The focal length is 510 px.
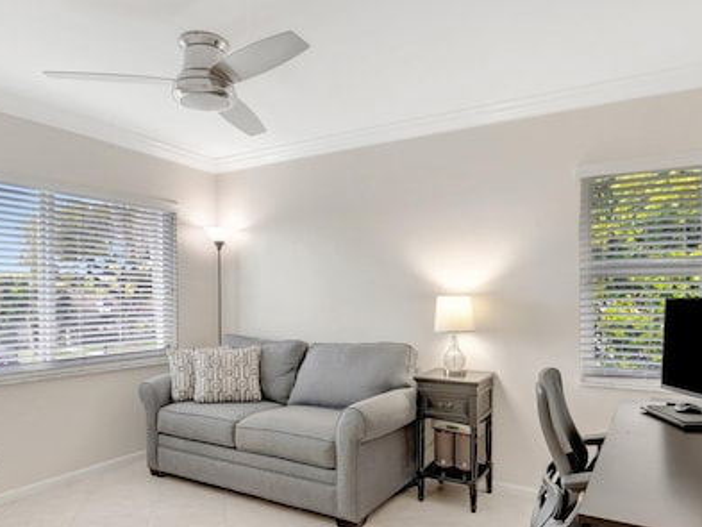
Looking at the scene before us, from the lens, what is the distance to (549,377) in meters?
1.94

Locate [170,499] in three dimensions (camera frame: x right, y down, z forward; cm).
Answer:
(-118, 154, 324)

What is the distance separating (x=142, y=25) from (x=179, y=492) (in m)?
2.81

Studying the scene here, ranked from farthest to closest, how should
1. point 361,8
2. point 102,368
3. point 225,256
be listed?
point 225,256 > point 102,368 > point 361,8

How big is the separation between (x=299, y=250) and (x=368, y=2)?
240 centimetres

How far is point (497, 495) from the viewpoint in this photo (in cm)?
330

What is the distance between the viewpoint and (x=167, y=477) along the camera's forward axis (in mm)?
3618

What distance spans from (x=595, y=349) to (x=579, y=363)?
0.43 feet

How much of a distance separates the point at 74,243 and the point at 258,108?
1666mm

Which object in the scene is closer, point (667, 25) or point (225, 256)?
point (667, 25)

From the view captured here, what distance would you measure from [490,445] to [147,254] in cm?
306

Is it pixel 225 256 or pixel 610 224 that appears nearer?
pixel 610 224

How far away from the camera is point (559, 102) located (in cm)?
334

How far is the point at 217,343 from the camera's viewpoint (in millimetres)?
4799

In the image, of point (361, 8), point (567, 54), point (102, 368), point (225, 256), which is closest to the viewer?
point (361, 8)

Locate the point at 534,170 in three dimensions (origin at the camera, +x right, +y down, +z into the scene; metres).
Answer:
(1.21, -0.60, 3.43)

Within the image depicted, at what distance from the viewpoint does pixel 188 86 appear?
2.42 m

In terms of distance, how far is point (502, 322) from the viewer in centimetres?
348

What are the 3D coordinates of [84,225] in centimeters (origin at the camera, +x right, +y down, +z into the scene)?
(-197, -27, 380)

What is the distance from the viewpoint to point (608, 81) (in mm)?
3161

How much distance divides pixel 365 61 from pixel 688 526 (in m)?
2.52

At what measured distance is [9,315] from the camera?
3330 millimetres

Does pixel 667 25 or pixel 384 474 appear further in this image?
pixel 384 474
